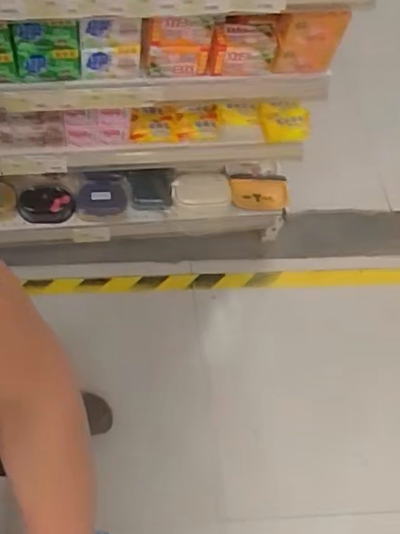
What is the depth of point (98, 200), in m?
1.407
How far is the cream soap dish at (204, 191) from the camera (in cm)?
141.7
